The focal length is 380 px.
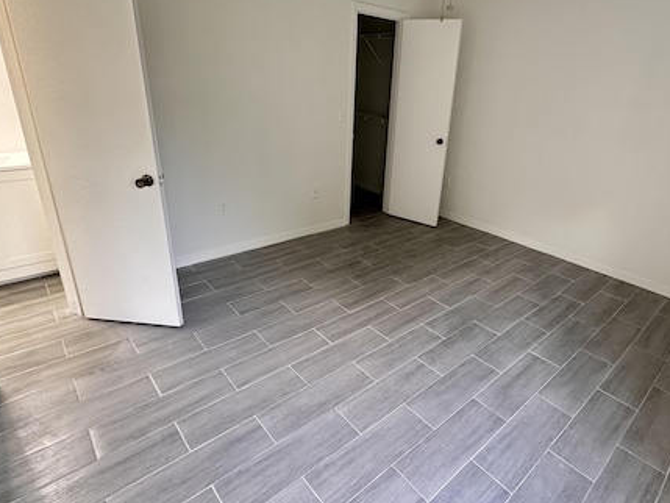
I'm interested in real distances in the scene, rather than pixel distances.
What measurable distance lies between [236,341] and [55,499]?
1021 mm

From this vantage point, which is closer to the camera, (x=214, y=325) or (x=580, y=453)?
(x=580, y=453)

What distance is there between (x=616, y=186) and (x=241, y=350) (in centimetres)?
325

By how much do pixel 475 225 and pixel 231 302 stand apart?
2.80 meters

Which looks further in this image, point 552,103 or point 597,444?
point 552,103

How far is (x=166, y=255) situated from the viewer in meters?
2.45

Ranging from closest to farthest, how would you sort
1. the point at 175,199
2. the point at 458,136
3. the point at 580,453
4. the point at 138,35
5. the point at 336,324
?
1. the point at 580,453
2. the point at 138,35
3. the point at 336,324
4. the point at 175,199
5. the point at 458,136

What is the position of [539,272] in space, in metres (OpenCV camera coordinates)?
(1.87, 0.18, 3.28)

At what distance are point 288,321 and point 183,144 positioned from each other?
1566 mm

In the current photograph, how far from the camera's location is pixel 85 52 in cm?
202

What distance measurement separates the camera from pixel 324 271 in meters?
3.28

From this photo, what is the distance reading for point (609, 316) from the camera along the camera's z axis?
2.66 meters

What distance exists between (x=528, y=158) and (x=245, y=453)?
3432 millimetres

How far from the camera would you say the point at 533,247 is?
373 centimetres

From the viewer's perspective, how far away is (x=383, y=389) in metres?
2.07

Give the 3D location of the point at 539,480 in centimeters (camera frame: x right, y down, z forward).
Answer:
(88, 97, 159)

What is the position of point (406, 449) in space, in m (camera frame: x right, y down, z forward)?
(0.34, 0.88, 1.75)

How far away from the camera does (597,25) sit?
2.82 meters

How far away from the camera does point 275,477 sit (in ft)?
5.47

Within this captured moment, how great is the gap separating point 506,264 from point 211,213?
2670 millimetres

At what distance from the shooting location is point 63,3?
193 cm

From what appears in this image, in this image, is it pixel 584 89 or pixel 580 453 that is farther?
pixel 584 89

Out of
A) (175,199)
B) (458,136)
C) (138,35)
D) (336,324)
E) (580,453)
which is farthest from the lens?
(458,136)
